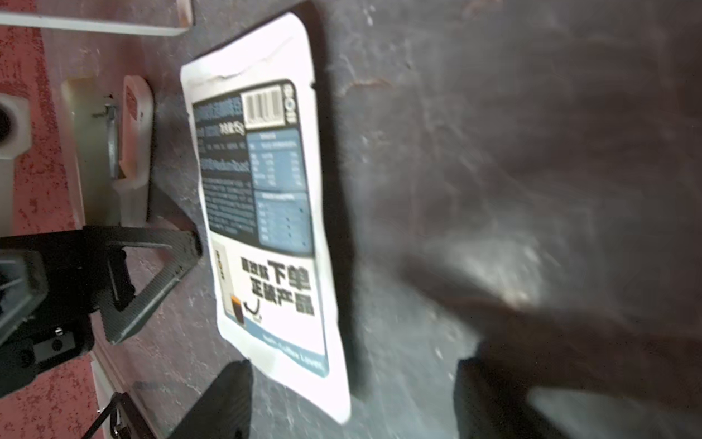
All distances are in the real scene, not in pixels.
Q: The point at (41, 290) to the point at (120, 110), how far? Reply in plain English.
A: In the real scene, the point at (41, 290) and the point at (120, 110) are separated by 122mm, point to point.
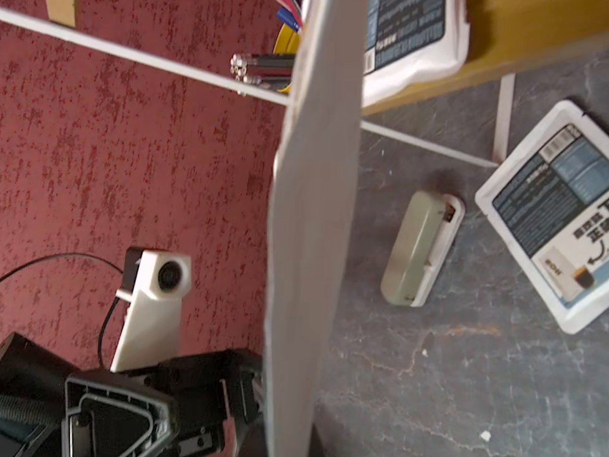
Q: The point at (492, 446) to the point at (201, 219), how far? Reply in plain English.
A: In the real scene, the point at (492, 446) and the point at (201, 219) are separated by 513mm, point to point.
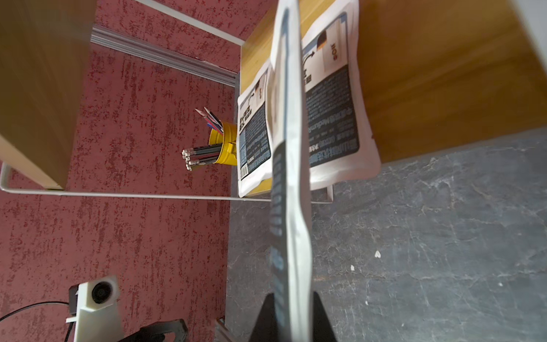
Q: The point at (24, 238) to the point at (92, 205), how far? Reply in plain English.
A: In the real scene, the point at (24, 238) and the point at (92, 205) are separated by 129mm, point to point.
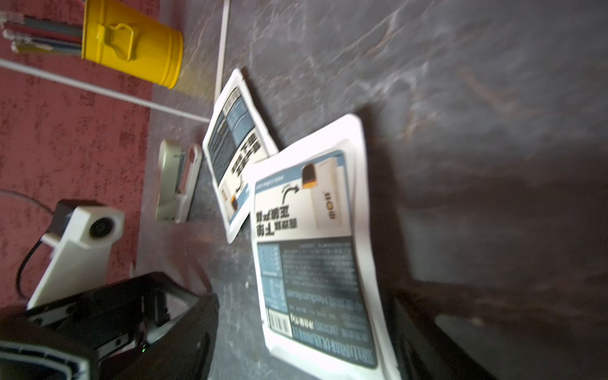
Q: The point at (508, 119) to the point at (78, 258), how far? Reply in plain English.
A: In the real scene, the point at (508, 119) and the point at (78, 258) are separated by 311mm, point to point.
